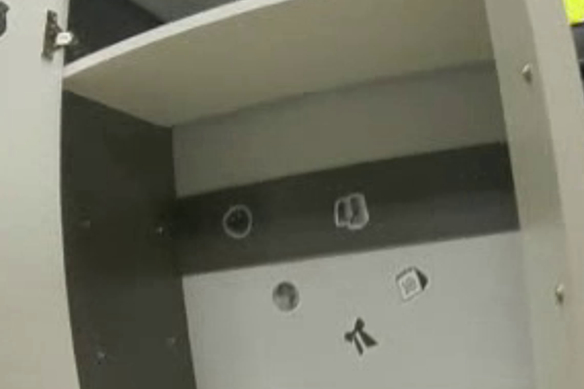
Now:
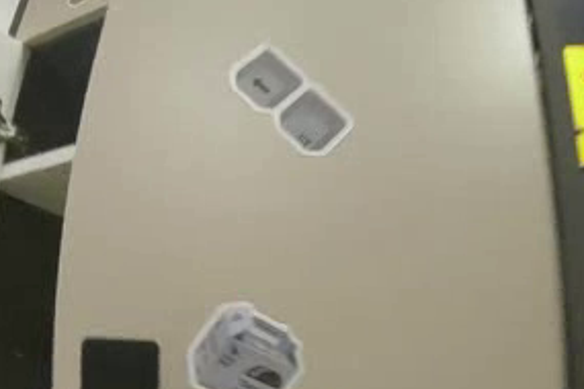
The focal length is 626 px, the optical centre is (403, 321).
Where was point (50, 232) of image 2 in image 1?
[105, 121]
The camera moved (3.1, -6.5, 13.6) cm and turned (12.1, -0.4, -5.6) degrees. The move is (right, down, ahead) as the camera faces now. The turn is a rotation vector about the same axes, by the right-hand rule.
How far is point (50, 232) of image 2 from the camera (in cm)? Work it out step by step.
In image 1: (105, 121)
Lens distortion: too large to triangulate
Depth by eye ≈ 54.8 cm
